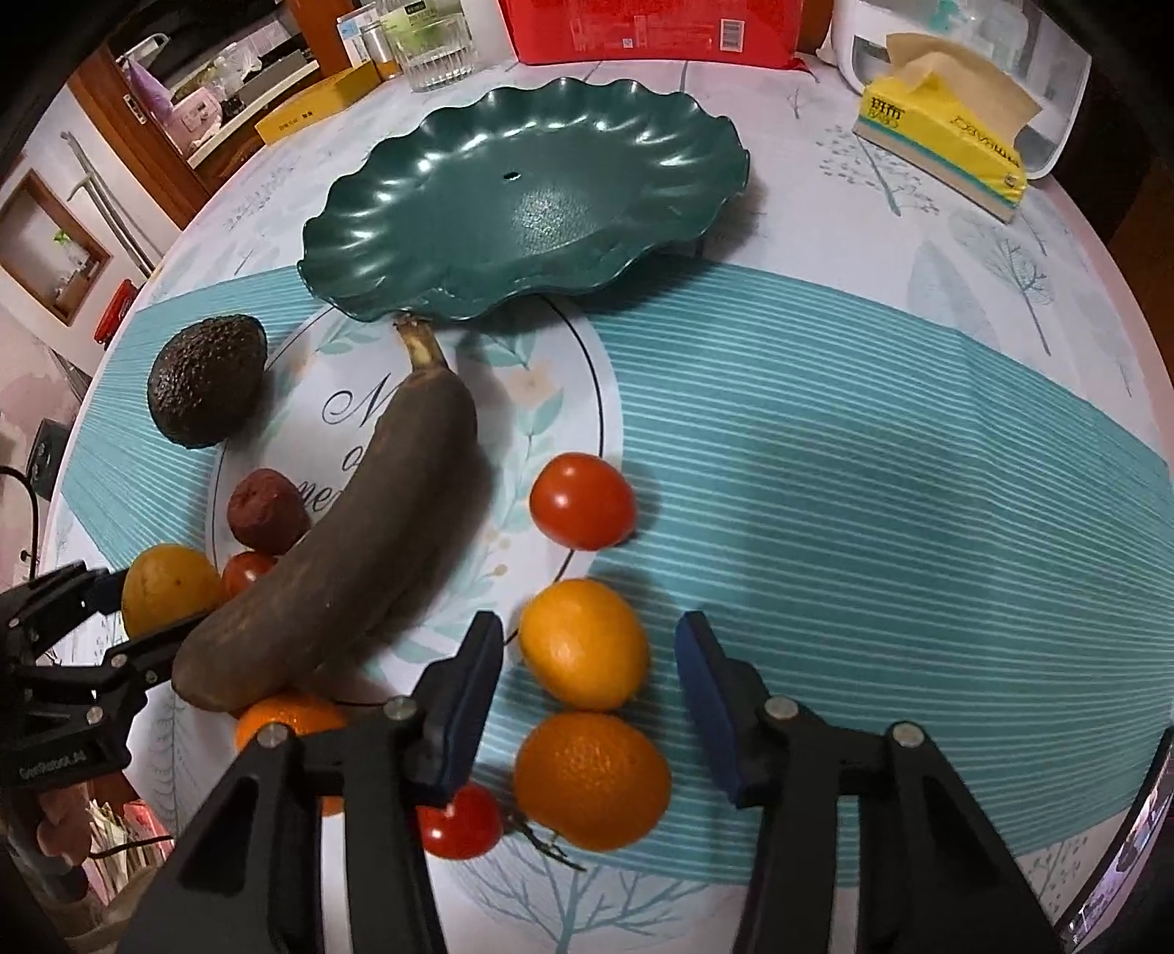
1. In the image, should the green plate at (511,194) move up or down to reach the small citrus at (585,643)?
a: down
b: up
a
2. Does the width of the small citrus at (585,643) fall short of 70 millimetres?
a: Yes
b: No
a
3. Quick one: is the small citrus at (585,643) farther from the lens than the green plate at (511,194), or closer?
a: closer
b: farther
a
